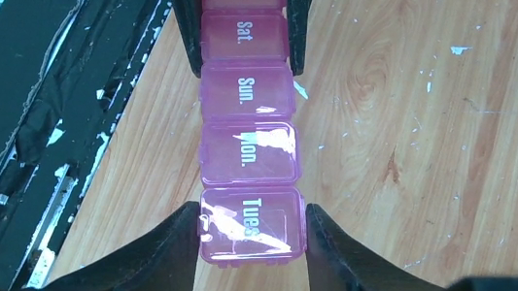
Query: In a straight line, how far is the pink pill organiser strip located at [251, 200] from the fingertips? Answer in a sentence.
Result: The pink pill organiser strip located at [251, 200] sits 0.9 cm from the gripper's fingertips.
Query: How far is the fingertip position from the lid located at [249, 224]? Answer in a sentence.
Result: The lid located at [249, 224] is located 1.0 cm from the end effector's fingertips.
